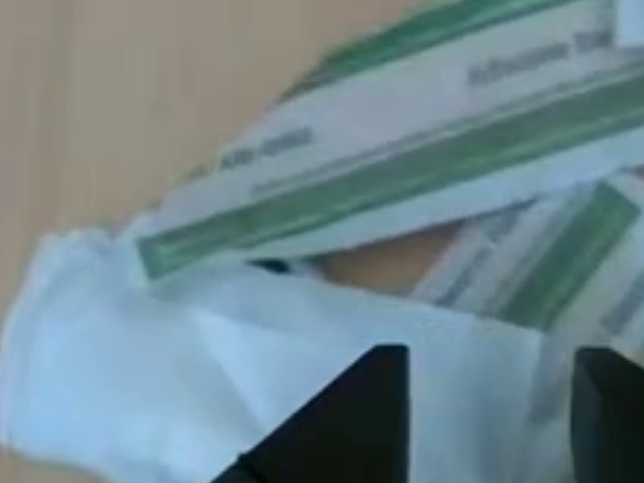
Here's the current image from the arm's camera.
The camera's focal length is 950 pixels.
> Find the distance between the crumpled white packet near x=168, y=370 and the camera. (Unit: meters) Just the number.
0.147
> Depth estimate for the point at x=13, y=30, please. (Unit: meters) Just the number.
0.178
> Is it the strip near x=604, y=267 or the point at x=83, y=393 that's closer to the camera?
strip near x=604, y=267
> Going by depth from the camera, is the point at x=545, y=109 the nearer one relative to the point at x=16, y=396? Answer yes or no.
yes
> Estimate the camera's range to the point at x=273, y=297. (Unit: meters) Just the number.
0.139
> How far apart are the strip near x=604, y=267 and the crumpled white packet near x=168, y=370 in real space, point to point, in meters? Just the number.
0.067
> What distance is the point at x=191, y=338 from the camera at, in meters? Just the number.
0.144
